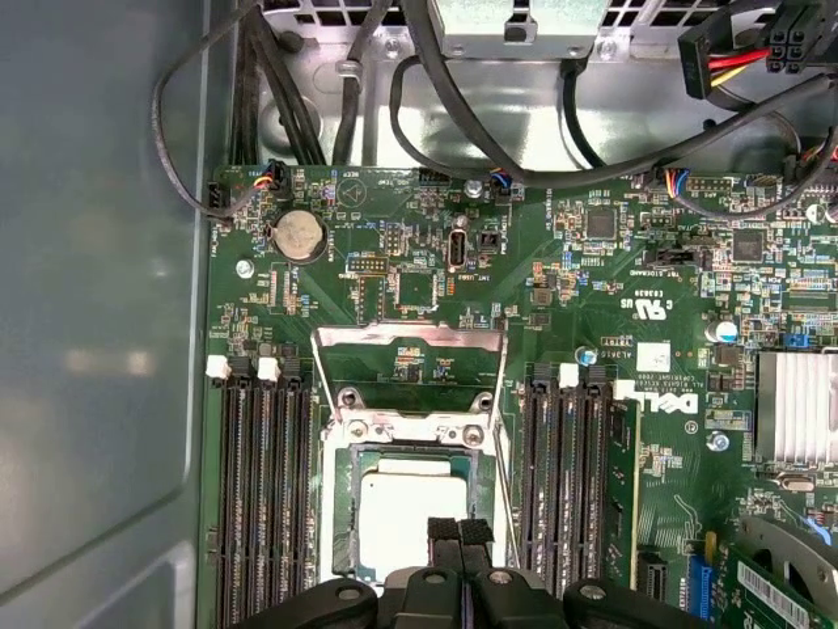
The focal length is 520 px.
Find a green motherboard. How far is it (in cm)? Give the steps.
Location: (525, 359)
Edges: (206, 397), (757, 397)
Size in the image = 757 - 206 = 551 px
Real size ≈ 22.4 cm
Distance = focal length * real size / size in the image = 520 * 22.4 / 551 = 21.1 cm
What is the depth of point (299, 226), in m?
0.210
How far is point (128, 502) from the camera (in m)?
0.173
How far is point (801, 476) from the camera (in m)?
0.201
